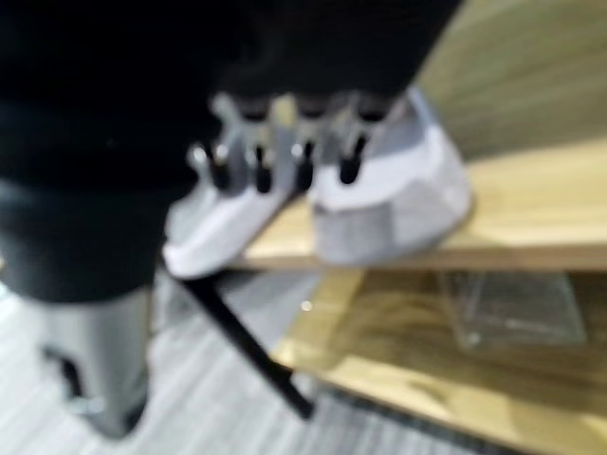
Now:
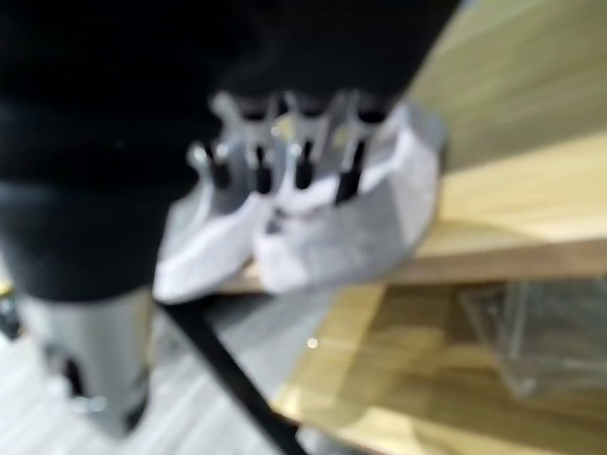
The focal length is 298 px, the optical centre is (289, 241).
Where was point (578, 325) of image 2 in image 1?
[523, 293]
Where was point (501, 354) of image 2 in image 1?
[458, 315]
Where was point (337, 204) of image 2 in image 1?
moved
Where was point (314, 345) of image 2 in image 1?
[308, 308]
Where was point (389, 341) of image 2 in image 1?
[371, 304]
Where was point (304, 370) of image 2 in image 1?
[298, 326]
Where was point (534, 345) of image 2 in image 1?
[485, 308]
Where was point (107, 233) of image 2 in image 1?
on the gripper
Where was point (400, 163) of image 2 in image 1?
moved
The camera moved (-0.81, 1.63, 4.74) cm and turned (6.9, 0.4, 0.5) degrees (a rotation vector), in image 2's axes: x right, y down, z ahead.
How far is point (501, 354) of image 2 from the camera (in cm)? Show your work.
Match in image 1: (458, 315)
Lens distortion: small
With the camera's turn undone = (458, 315) rotated by (-6.9, -0.4, -0.5) degrees = (462, 353)
Disparity in x = 462 − 501 = -39 px
Pixels from centre = 462 − 289 = 173 px
Depth = (focal length × move right − pixels from centre × move ahead) / disparity = (298 × (-0.81) − 173 × 4.74) / (-39) = (-241.38 − 820.02) / (-39) = -1061.4 / (-39) = 27.2 cm
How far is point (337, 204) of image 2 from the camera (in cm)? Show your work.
Match in image 1: it moved, so can't triangulate
Depth by eye ≈ 17.0 cm
